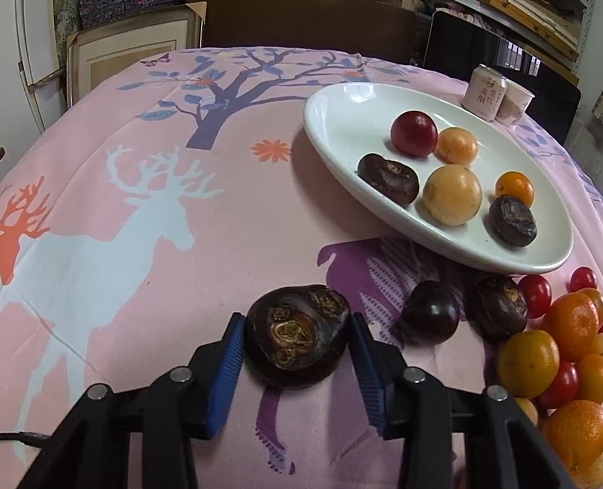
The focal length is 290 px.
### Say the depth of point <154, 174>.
18.6 cm.

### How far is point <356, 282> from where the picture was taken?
Estimated at 15.1 cm.

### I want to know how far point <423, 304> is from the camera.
12.3 cm, roughly.

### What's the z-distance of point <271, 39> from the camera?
Around 87.9 cm.

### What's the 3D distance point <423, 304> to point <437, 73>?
The distance is about 63.9 cm.

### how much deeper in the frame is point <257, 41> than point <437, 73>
35.3 cm more distance.

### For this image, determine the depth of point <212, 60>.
Point <212, 60> sits about 38.5 cm away.

